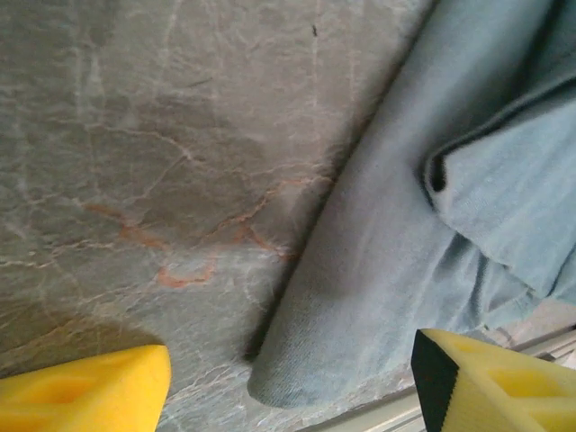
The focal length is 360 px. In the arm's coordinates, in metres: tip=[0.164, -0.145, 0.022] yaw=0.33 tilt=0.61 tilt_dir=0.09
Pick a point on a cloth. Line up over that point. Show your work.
Cloth: at (445, 229)
Where the gripper would land: (276, 333)
Error right in the picture ≈ 0.066 m
Error up in the picture ≈ 0.009 m
Picture right, in the arm's axes = (cos(yaw), sin(yaw)) = (cos(0.33), sin(0.33)) = (0.946, 0.324)
Picture up, in the arm's axes = (-sin(yaw), cos(yaw)) = (-0.324, 0.946)
Move = error right * picture right + error up * picture up = 0.066 * (0.946, 0.324) + 0.009 * (-0.324, 0.946) = (0.060, 0.030) m
Target = tip + move = (0.164, -0.145) + (0.060, 0.030) = (0.224, -0.115) m
Distance to move = sqrt(0.060^2 + 0.030^2) = 0.067 m
Lined up before the move (within 0.02 m)? 0.067 >= 0.02, so no
